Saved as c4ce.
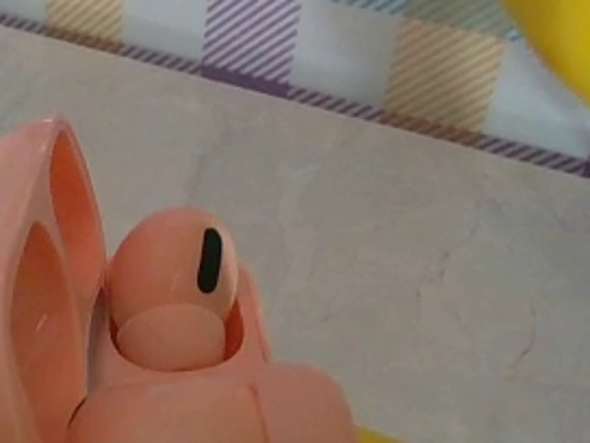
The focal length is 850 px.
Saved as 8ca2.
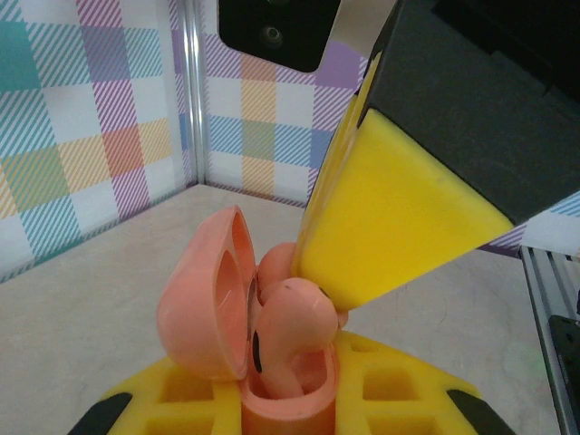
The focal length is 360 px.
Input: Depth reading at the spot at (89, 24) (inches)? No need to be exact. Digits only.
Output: 23
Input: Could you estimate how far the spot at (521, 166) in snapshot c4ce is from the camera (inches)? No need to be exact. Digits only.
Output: 27
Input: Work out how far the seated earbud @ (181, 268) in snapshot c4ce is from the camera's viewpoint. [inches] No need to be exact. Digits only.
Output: 4
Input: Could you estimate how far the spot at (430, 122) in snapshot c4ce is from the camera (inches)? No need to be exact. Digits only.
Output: 30
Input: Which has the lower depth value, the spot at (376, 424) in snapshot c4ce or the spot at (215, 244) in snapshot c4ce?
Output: spot at (215, 244) in snapshot c4ce
